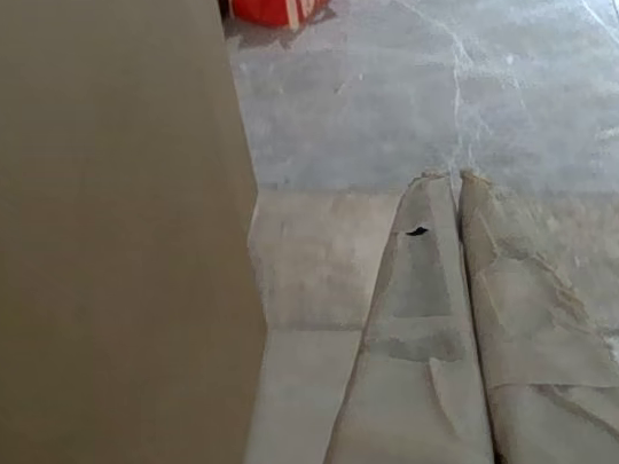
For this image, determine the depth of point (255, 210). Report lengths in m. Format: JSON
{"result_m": 1.086}

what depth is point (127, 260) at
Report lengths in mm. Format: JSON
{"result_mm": 510}

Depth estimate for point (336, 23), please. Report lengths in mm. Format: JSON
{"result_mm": 1426}

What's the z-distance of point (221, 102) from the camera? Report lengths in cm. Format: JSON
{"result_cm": 79.5}

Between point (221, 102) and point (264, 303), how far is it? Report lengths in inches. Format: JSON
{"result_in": 11.6}

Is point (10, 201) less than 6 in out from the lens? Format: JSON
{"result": false}

